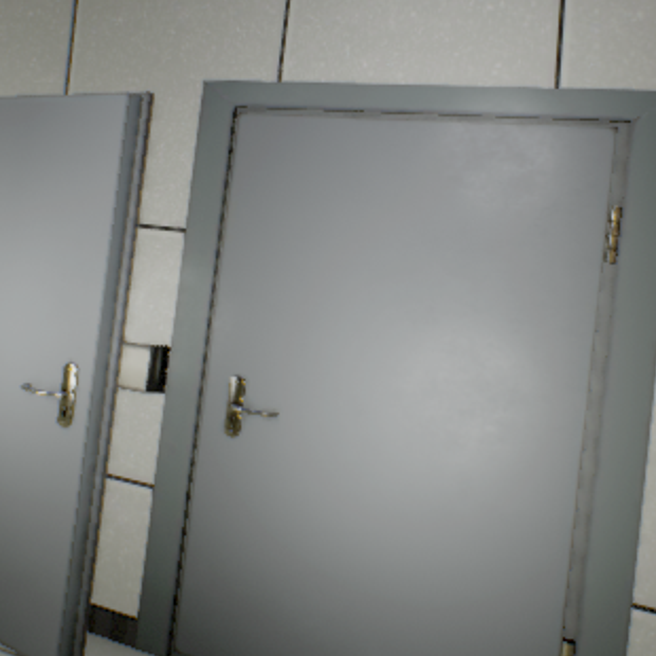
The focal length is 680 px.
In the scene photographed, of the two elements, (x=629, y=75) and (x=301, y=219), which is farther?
(x=301, y=219)

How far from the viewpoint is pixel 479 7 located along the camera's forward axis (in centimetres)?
220

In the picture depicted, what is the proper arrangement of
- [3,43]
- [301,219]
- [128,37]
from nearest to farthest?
[301,219]
[128,37]
[3,43]

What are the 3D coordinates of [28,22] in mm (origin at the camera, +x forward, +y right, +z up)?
(2946, -1298, 1350)

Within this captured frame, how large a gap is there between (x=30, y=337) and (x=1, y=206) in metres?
0.55

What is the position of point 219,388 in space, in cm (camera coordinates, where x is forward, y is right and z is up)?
(262, -40, -21)

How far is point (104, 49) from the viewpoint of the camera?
2797 millimetres

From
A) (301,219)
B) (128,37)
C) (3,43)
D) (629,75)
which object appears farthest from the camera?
(3,43)

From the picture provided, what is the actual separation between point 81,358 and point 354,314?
971mm

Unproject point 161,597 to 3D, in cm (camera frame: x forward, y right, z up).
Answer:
(274, -61, -100)

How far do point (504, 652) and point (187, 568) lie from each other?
1.18m

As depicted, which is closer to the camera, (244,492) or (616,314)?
(616,314)

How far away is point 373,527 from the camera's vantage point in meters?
2.41

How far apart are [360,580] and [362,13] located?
2.01 meters

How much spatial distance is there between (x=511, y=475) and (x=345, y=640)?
83 centimetres

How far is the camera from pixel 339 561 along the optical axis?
246cm

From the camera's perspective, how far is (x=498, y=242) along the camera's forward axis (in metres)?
2.19

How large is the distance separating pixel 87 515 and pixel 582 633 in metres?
1.69

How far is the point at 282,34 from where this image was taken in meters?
2.48

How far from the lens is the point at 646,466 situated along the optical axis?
2.07 meters

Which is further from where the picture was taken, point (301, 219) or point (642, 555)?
point (301, 219)

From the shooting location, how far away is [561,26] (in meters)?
2.09

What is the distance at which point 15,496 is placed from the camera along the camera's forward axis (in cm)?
267
